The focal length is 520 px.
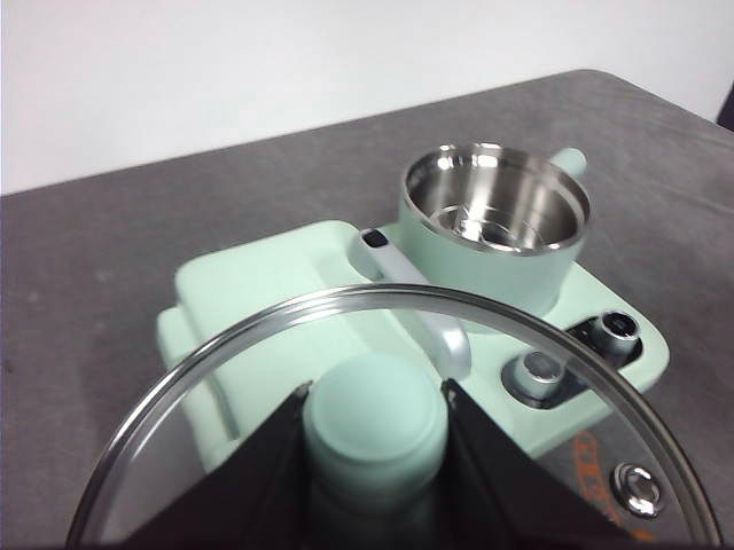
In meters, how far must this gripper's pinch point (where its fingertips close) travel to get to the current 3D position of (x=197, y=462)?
0.23

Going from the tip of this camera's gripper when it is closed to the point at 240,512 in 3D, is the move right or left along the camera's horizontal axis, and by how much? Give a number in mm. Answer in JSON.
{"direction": "left", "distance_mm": 20}

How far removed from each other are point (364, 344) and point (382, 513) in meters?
0.28

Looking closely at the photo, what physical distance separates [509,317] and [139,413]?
117 mm

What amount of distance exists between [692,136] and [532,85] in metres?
0.28

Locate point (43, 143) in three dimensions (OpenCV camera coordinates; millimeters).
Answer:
(-390, -155, 614)

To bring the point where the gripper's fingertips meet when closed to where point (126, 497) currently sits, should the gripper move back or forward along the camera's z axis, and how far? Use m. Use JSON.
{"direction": "forward", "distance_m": 0.020}

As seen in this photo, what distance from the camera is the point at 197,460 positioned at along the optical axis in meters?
0.31

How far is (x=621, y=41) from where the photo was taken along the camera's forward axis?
1.04 metres

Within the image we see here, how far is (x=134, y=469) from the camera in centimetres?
14.6

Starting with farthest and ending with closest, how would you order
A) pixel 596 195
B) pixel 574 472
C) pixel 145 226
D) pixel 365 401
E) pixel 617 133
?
pixel 617 133
pixel 596 195
pixel 145 226
pixel 574 472
pixel 365 401

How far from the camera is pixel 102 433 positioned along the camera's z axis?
406 mm

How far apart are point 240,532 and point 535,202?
470mm

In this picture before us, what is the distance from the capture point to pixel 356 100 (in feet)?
2.64

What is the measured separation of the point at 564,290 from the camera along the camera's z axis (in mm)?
474

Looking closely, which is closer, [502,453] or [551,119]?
[502,453]

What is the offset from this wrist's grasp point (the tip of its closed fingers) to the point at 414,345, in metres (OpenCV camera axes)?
(0.027, 0.020, 0.251)

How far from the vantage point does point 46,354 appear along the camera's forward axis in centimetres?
45.8

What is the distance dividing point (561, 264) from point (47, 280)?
0.49 meters

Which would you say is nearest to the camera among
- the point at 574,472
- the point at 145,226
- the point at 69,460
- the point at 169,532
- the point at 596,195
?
the point at 169,532

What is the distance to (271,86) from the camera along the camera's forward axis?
0.72 metres

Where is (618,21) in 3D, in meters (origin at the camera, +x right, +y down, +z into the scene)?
(0.466, -0.489, 1.003)

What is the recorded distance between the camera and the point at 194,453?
0.31 metres

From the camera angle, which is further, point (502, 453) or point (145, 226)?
point (145, 226)

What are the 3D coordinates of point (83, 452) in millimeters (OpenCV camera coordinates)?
(-220, 133, 394)

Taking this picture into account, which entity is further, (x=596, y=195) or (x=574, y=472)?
(x=596, y=195)

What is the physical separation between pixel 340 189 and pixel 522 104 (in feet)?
1.34
